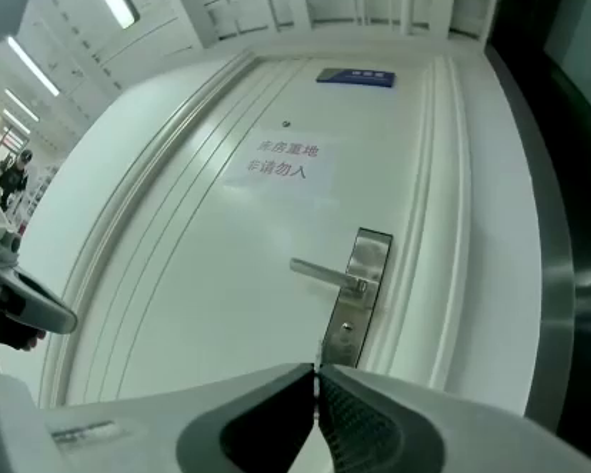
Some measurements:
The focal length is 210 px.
From the camera's point of view, how much farther is the spot at x=163, y=170 than the spot at x=176, y=377?
[1] 0.59 m
[2] 0.35 m
=> [2] 0.35 m
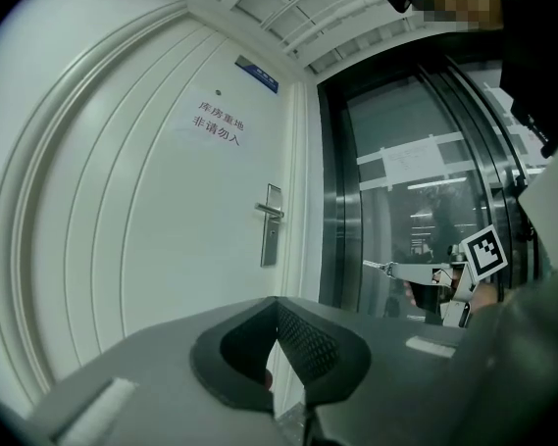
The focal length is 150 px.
From the camera's point of view, how much farther is the spot at x=411, y=233 than the spot at x=294, y=310?
[1] 0.76 m
[2] 0.49 m
[3] 1.18 m
[4] 1.81 m
=> [2] 0.49 m
